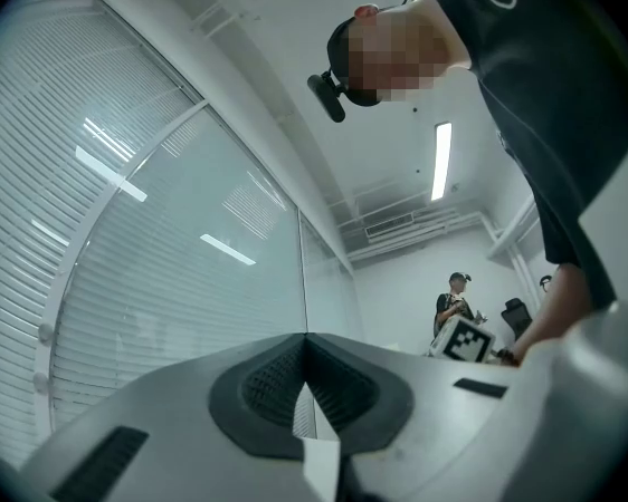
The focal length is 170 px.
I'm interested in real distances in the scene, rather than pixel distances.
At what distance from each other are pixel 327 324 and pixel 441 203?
3.574 meters

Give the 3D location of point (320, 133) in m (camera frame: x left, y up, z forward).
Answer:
(-0.113, 1.719, 2.158)

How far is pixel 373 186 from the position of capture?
121.00 inches

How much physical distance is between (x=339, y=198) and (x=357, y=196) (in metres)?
0.362

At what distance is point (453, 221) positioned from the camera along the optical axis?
2979 millimetres

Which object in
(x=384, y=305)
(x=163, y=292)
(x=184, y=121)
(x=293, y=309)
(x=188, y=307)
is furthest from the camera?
(x=384, y=305)

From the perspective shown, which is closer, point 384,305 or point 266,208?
point 266,208

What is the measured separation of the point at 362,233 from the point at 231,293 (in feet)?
11.601

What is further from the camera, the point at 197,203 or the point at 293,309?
the point at 293,309

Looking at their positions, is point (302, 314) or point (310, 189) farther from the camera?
point (310, 189)

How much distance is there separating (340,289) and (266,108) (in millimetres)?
2651

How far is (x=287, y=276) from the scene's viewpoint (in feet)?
3.557

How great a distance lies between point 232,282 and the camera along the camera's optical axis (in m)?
0.630

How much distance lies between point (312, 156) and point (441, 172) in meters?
1.992

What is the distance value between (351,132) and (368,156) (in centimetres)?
53.5

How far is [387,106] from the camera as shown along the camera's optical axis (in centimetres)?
182.0

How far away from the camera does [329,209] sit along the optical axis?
3.405 meters

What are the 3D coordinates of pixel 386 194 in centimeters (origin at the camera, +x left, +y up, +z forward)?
(-148.7, 114.7, 324.4)

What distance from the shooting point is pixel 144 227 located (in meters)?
0.348

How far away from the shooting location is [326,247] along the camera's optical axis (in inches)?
91.20

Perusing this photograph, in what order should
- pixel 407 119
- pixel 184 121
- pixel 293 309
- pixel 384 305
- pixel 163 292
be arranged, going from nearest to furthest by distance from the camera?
pixel 163 292 → pixel 184 121 → pixel 293 309 → pixel 407 119 → pixel 384 305

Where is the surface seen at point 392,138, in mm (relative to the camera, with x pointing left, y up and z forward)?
(-1267, 1753, 2250)

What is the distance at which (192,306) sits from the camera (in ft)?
1.429
